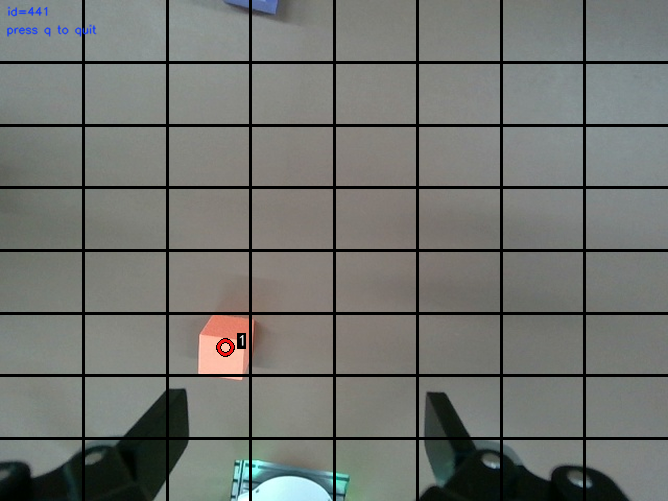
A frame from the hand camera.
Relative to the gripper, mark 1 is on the left.
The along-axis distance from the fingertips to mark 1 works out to 0.357 m.
